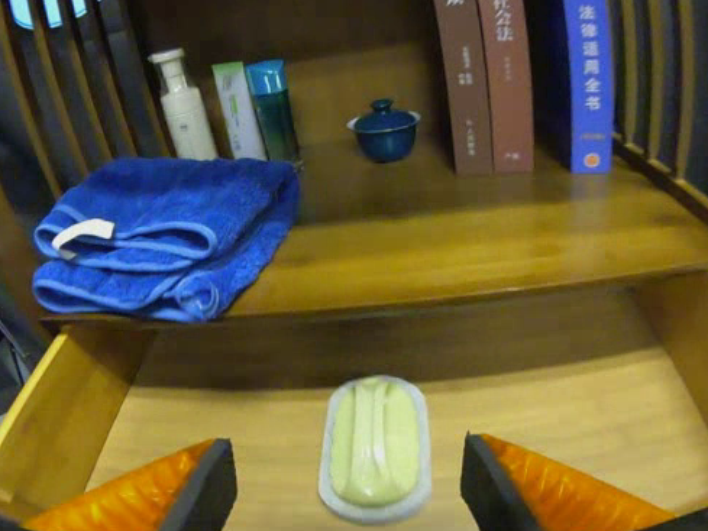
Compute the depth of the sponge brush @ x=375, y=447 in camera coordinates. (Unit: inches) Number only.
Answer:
11.6
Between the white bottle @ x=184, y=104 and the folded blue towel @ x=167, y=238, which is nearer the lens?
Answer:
folded blue towel
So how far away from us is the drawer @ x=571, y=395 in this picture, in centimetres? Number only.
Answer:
32.3
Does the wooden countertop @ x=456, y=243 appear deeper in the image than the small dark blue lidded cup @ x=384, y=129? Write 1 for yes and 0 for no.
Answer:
0
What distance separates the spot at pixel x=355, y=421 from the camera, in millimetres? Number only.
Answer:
317
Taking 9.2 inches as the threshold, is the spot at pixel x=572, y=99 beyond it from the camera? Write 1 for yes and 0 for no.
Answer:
1
